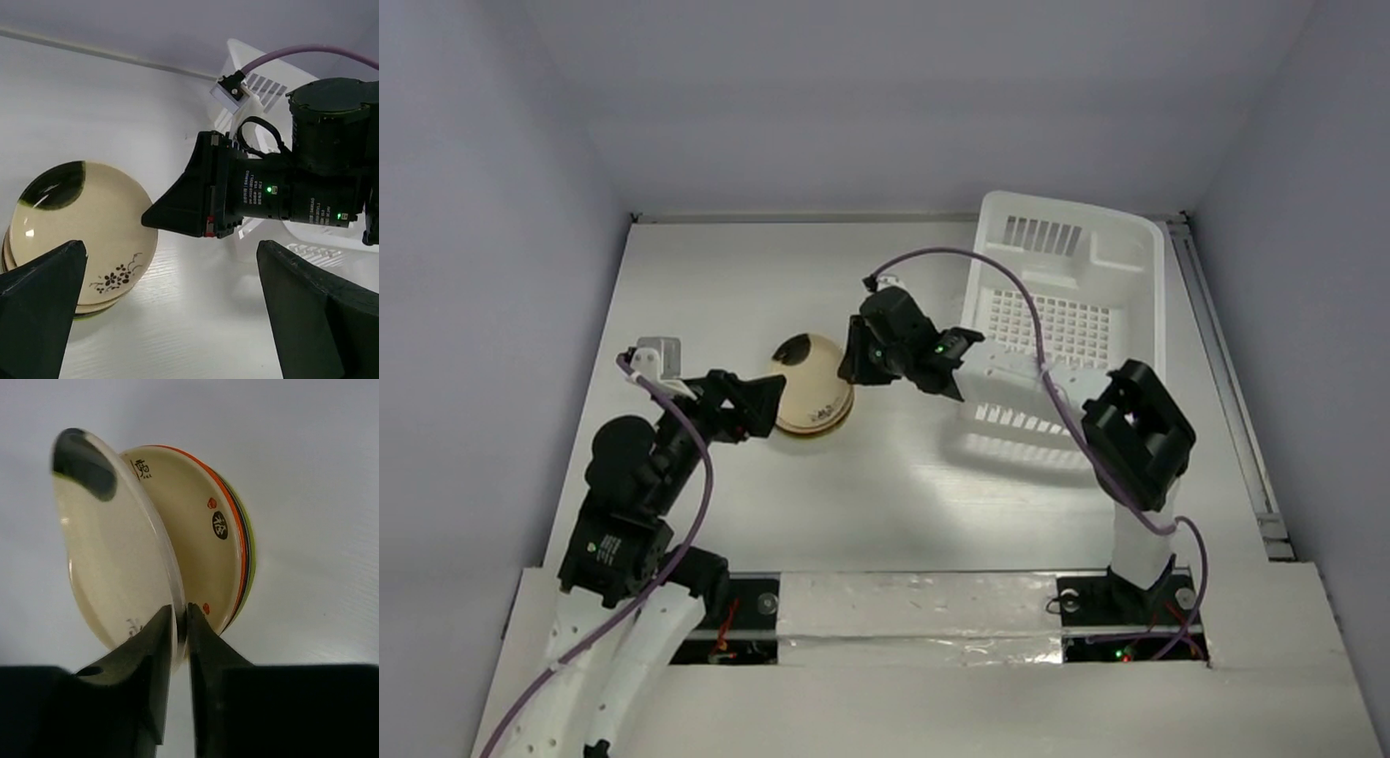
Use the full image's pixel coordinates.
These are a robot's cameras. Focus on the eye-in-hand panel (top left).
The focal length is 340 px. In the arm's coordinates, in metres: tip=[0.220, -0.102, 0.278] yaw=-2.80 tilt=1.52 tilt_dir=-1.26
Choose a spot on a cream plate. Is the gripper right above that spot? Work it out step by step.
Cream plate: pixel (79, 226)
Spot straight below the gripper: (63, 360)
Error right in the image ~ -0.018 m, after correcting for the viewing angle (in raw pixels, the point is right of the landing spot)
Error up in the image ~ 0.124 m
Image right, in the arm's axes = (cos(yaw), sin(yaw)) = (cos(-2.80), sin(-2.80)) = (-0.942, -0.335)
Image up, in the arm's axes = (-sin(yaw), cos(yaw)) = (0.335, -0.942)
Move = error right * image right + error up * image up = -0.018 * (-0.942, -0.335) + 0.124 * (0.335, -0.942) = (0.058, -0.111) m
Goal = tip + move = (0.220, -0.102) + (0.058, -0.111) = (0.278, -0.213) m
Length of the move = sqrt(0.058**2 + (-0.111)**2) = 0.125 m
Lined up (within 0.02 m)? 0.125 >= 0.02, so no
